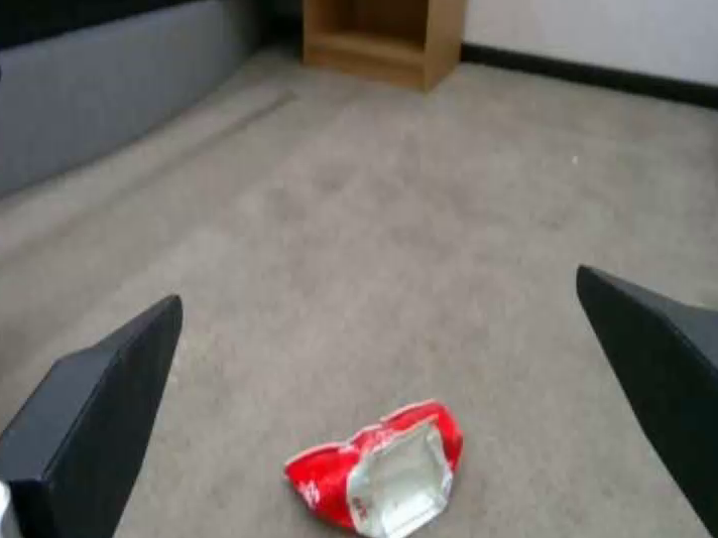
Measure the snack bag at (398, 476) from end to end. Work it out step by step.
True size ≈ 14.5 cm
Edge pixels: (314, 513), (461, 449)
Size in the image = √((461 - 314)² + (513 - 449)²) = 160 px
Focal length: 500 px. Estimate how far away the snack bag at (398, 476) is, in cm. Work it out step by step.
Depth = focal length · true size / size in the image = 500 · 14.5 / 160 = 45.3 cm
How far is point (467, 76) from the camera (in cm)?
150.3
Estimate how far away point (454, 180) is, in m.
0.984
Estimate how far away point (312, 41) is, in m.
1.509
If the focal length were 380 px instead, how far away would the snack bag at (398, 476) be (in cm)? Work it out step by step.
Depth = focal length · true size / size in the image = 380 · 14.5 / 160 = 34.4 cm
